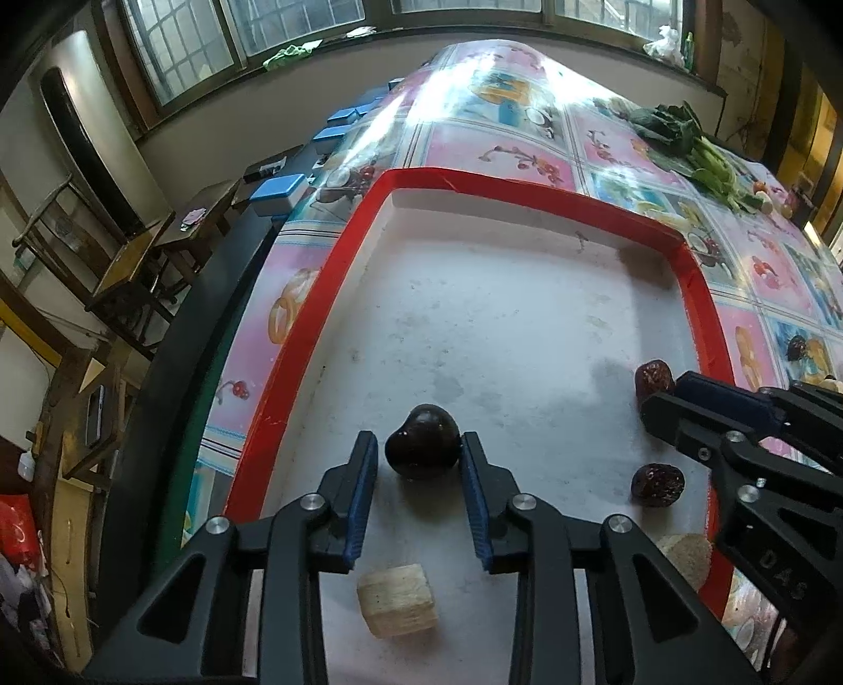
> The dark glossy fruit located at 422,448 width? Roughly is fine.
3 cm
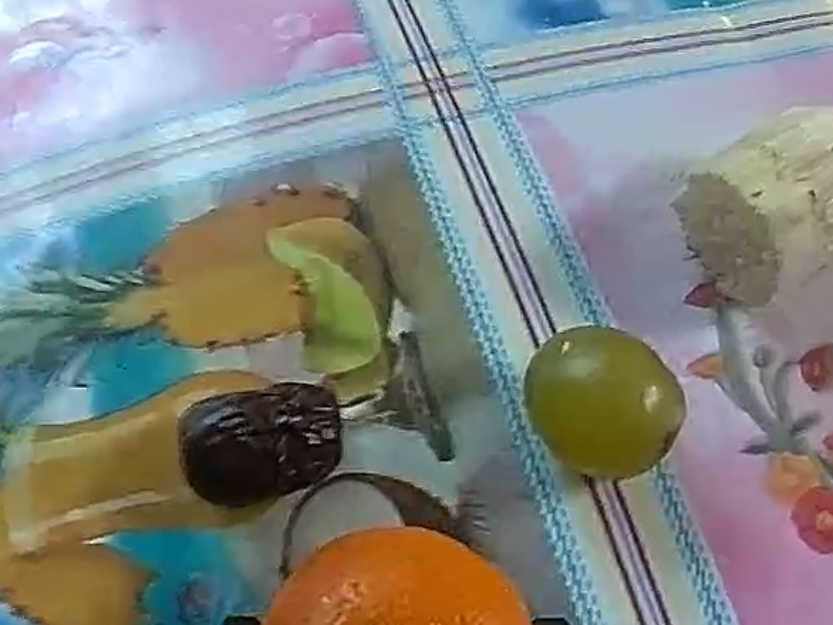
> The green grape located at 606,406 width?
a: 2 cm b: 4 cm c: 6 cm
a
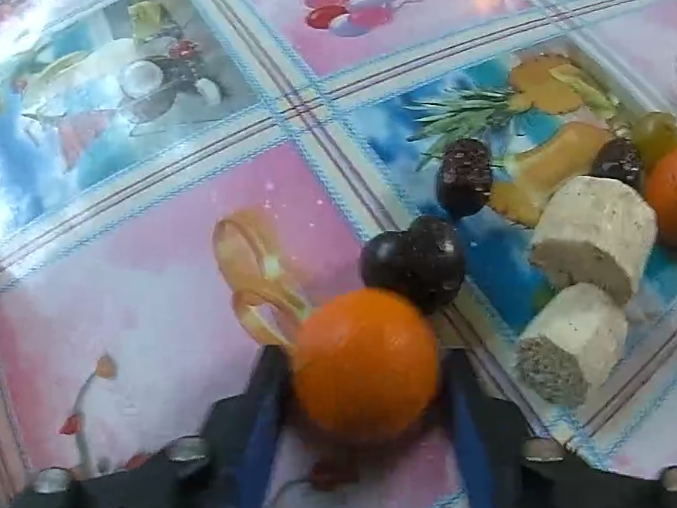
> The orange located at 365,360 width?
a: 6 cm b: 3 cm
b
